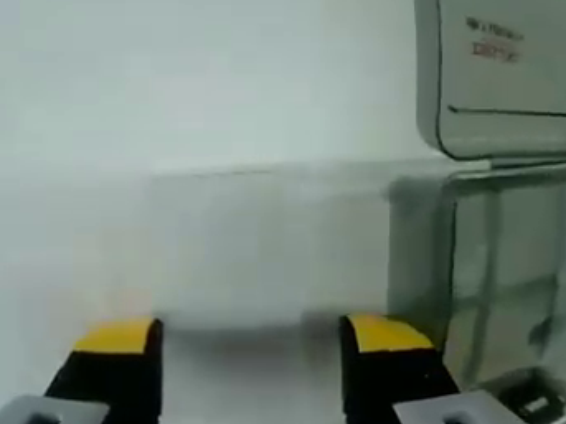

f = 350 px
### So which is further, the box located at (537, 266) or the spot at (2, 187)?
the box located at (537, 266)

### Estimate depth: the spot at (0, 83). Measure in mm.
109 millimeters

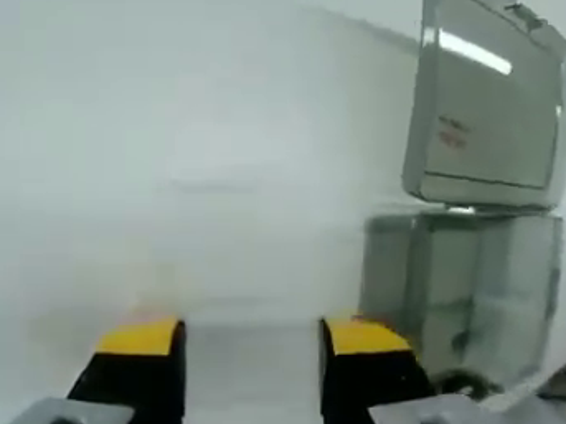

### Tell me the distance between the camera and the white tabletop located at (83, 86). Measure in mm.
135 millimeters

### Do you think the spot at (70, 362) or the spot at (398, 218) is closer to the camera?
the spot at (70, 362)

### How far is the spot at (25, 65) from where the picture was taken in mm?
123 millimeters

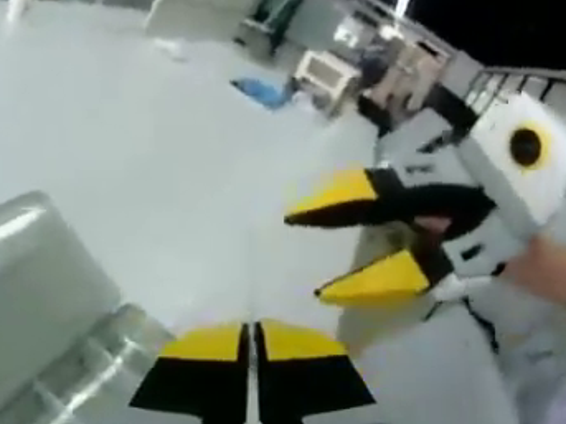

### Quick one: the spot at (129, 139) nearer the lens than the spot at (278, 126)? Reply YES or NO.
YES

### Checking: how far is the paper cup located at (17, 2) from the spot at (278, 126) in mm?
782 millimeters

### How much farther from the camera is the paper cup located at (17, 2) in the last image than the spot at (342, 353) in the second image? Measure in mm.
480 millimeters

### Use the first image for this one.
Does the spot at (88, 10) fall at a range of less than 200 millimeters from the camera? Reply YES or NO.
YES

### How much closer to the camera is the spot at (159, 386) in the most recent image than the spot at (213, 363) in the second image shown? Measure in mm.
88 millimeters

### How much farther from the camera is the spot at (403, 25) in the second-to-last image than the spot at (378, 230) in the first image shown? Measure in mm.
72 millimeters

